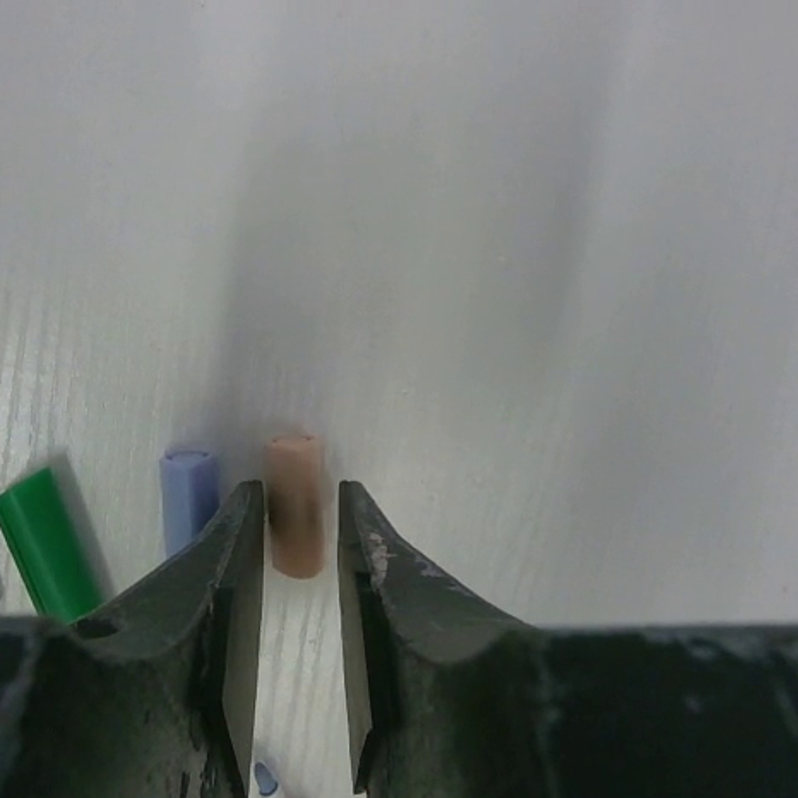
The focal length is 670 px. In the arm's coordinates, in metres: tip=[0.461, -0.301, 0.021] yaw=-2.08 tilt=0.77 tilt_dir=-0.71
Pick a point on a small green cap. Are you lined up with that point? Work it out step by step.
Small green cap: pixel (31, 514)
Spot straight below the gripper: (299, 495)
Gap right in the picture ≈ -0.056 m
Gap up in the picture ≈ 0.001 m
Picture right, in the arm's axes = (cos(yaw), sin(yaw)) = (cos(-2.08), sin(-2.08)) = (-0.487, -0.873)
Picture up, in the arm's axes = (-sin(yaw), cos(yaw)) = (0.873, -0.487)
Move = gap right × picture right + gap up × picture up = -0.056 × (-0.487, -0.873) + 0.001 × (0.873, -0.487) = (0.028, 0.048) m
Goal = tip + move = (0.461, -0.301) + (0.028, 0.048) = (0.489, -0.253) m
Length of the move = √(0.028² + 0.048²) = 0.056 m
Lined up (within 0.02 m)? 0.056 ≥ 0.02, so no
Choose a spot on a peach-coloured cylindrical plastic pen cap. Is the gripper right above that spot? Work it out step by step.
Peach-coloured cylindrical plastic pen cap: pixel (293, 458)
Spot straight below the gripper: (299, 495)
Gap right in the picture ≈ -0.002 m
Gap up in the picture ≈ 0.009 m
Picture right, in the arm's axes = (cos(yaw), sin(yaw)) = (cos(-2.08), sin(-2.08)) = (-0.487, -0.873)
Picture up, in the arm's axes = (-sin(yaw), cos(yaw)) = (0.873, -0.487)
Move = gap right × picture right + gap up × picture up = -0.002 × (-0.487, -0.873) + 0.009 × (0.873, -0.487) = (0.009, -0.003) m
Goal = tip + move = (0.461, -0.301) + (0.009, -0.003) = (0.470, -0.304) m
Length of the move = √(0.009² + (-0.003)²) = 0.009 m
Lined up (within 0.02 m)? 0.009 < 0.02, so yes
